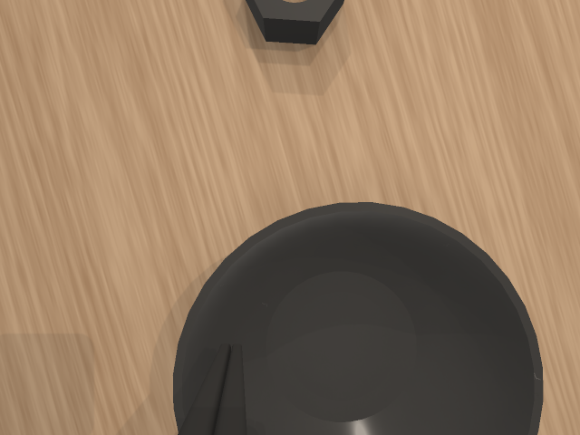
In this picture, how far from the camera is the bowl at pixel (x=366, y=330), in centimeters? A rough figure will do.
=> 17 cm, roughly.
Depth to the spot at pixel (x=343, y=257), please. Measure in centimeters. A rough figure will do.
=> About 16 cm.
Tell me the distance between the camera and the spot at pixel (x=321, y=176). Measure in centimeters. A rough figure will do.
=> Estimated at 17 cm.
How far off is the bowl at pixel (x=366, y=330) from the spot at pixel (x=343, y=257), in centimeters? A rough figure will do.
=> roughly 3 cm
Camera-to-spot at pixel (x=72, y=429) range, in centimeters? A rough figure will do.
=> About 17 cm from the camera.
